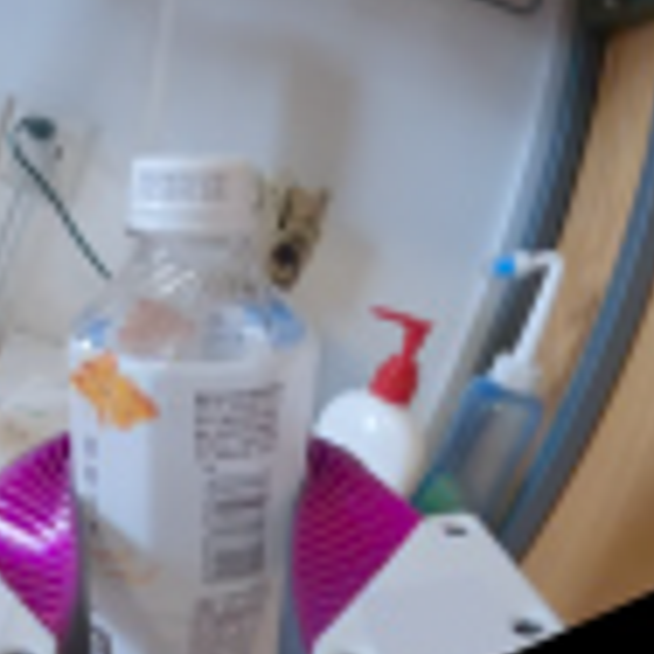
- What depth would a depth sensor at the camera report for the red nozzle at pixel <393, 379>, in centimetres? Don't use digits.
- thirty-six centimetres
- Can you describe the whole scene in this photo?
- A gripper with two ridged fingers is holding a clear plastic bottle with a printed label in the foreground. Behind it are a pump bottle and a squeeze bottle with a bent spout, near a pale surface with a grey curved edge. A wood-toned surface shows on the right, and the picture is rather blurry.
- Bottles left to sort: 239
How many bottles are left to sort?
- There are 239 bottles left to sort.
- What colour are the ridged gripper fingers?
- Bright purple or magenta
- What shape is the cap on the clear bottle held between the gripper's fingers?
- A short cylinder
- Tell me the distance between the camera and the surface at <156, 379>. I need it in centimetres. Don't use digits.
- ten centimetres
